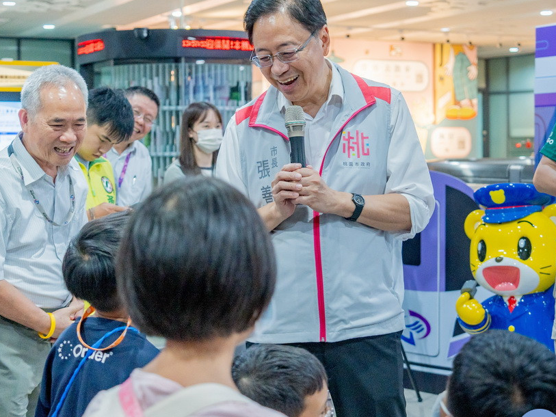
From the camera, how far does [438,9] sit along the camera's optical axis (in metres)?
12.8

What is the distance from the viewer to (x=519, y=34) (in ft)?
52.6

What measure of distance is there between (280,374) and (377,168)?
2.02ft

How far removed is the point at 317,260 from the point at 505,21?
13.5 meters

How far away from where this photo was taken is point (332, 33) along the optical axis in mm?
16066

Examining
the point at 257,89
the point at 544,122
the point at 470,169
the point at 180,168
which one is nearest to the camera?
the point at 544,122

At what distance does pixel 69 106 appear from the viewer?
7.07ft

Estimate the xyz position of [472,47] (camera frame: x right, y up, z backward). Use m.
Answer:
(4.81, 3.99, -18.08)

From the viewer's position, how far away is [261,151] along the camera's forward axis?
200 cm

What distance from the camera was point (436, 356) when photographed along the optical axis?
4426mm

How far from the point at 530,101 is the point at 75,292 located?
63.8ft

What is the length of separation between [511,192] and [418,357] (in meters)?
1.68

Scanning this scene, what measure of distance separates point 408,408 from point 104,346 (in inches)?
123

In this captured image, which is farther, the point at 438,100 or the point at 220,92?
the point at 438,100

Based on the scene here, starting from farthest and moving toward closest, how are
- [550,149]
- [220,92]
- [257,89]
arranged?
[257,89], [220,92], [550,149]

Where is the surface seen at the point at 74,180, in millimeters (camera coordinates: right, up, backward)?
(-636, 87, -2354)

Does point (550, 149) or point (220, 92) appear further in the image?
point (220, 92)

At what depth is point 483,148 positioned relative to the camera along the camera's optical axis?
65.2 feet

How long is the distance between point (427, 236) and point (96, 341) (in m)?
3.12

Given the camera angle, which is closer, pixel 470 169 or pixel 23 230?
pixel 23 230

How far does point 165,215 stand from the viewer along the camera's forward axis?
0.85 metres

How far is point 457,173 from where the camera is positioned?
6035 mm

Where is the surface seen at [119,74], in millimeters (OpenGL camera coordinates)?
(-1610, 1367, -7585)
